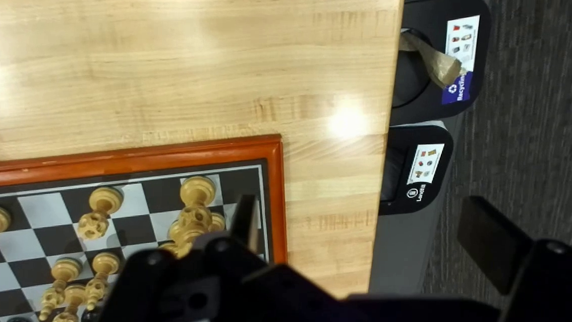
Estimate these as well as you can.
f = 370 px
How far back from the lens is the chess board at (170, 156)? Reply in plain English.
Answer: That's 14.8 in.
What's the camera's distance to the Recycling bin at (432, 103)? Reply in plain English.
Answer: Approximately 36.8 in.
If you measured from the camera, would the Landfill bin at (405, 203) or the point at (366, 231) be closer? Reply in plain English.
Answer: That would be the point at (366, 231).
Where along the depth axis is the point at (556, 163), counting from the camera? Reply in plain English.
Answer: Its depth is about 71.9 in.
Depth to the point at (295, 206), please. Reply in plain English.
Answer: Maybe 17.6 in.
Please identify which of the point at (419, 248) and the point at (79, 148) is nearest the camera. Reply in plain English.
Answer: the point at (79, 148)
